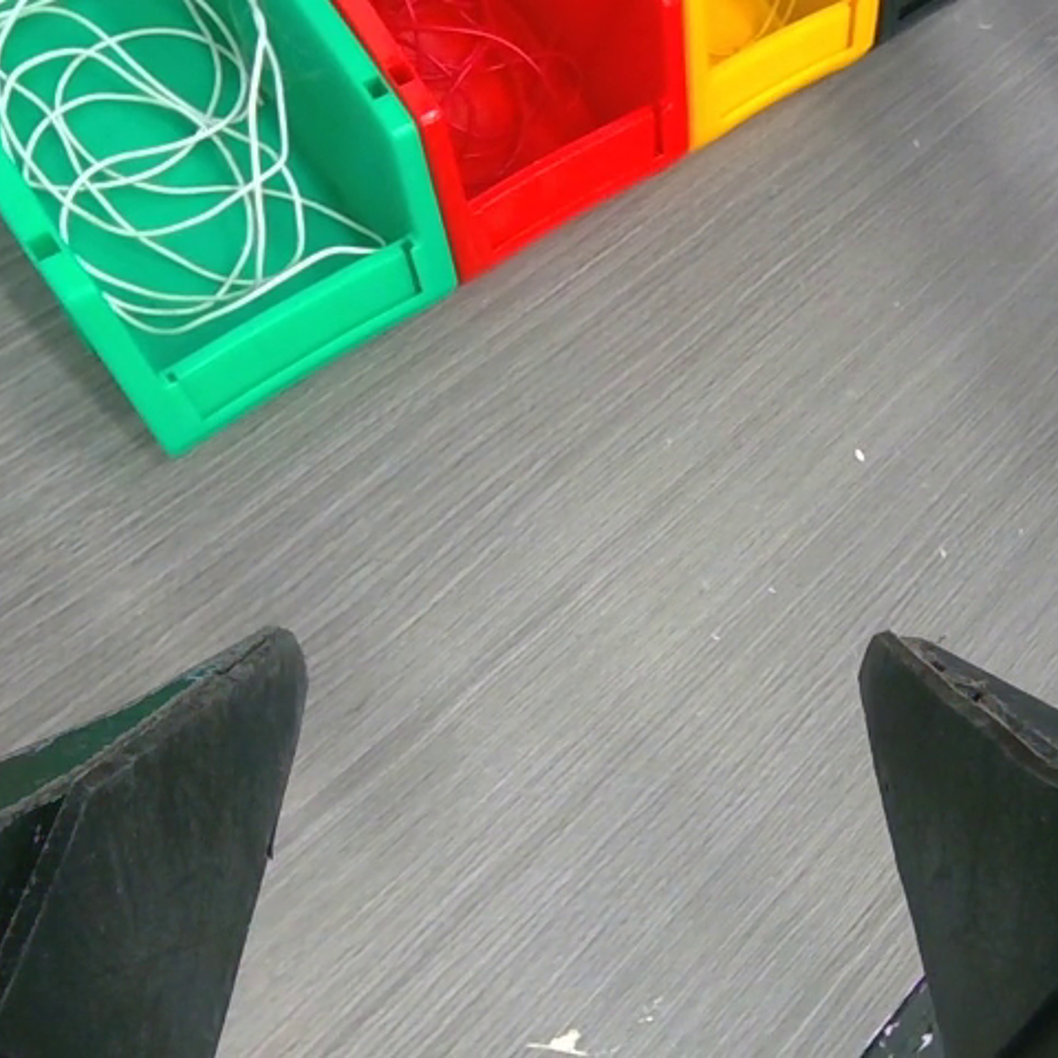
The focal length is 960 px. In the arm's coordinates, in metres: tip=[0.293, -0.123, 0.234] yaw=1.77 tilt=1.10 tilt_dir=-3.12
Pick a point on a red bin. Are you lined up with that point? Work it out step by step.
Red bin: at (541, 82)
Spot straight below the gripper: (408, 691)
Offset right in the picture ≈ 0.044 m
Offset up in the picture ≈ 0.260 m
Picture right, in the arm's axes = (cos(yaw), sin(yaw)) = (cos(1.77), sin(1.77)) = (-0.198, 0.980)
Picture up, in the arm's axes = (-sin(yaw), cos(yaw)) = (-0.980, -0.198)
Move = offset right × picture right + offset up × picture up = 0.044 × (-0.198, 0.980) + 0.260 × (-0.980, -0.198) = (-0.264, -0.008) m
Goal = tip + move = (0.293, -0.123) + (-0.264, -0.008) = (0.029, -0.131) m
Distance to move = √((-0.264)² + (-0.008)²) = 0.264 m
Lined up (within 0.02 m)? 0.264 ≥ 0.02, so no
